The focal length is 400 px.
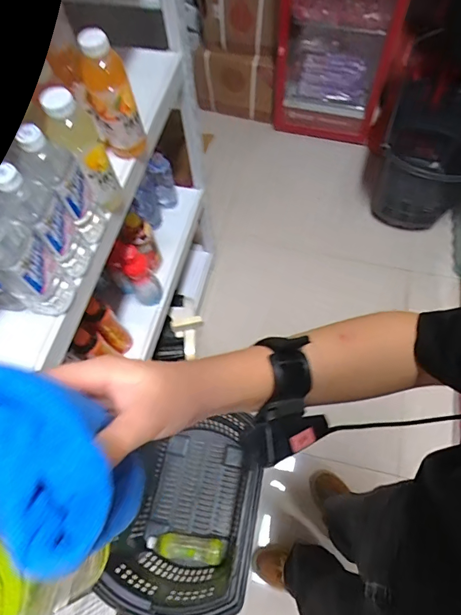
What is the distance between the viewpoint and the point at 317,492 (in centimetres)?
127.8

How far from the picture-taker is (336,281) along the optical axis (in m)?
1.794

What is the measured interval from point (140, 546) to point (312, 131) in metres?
2.162

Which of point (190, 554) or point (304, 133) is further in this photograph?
point (304, 133)

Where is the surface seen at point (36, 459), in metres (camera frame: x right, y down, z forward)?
(-0.088, 0.069, 0.180)

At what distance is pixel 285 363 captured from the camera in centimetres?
31.3

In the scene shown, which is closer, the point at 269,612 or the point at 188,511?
the point at 269,612

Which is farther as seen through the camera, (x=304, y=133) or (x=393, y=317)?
(x=304, y=133)

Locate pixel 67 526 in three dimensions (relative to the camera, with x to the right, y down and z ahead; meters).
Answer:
(-0.071, 0.095, 0.173)

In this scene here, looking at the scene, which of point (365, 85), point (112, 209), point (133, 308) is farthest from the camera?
point (365, 85)

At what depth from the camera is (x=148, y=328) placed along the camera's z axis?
42.88 inches

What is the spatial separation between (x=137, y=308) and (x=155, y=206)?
307 mm

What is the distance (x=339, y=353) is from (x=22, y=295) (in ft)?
1.437

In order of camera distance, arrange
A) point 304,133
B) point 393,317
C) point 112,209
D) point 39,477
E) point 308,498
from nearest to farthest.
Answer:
point 39,477 < point 393,317 < point 112,209 < point 308,498 < point 304,133

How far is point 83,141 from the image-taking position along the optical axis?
0.566m

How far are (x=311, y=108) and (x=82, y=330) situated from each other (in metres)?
1.914

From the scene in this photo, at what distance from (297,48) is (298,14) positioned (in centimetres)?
12.8

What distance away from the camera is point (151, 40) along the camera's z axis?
1018 millimetres

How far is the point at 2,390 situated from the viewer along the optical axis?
179 millimetres

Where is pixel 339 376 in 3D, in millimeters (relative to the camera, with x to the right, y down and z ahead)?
(94, 59, 343)

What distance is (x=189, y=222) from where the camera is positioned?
4.329 feet

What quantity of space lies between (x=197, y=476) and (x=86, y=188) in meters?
1.040

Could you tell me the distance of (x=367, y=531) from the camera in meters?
0.662
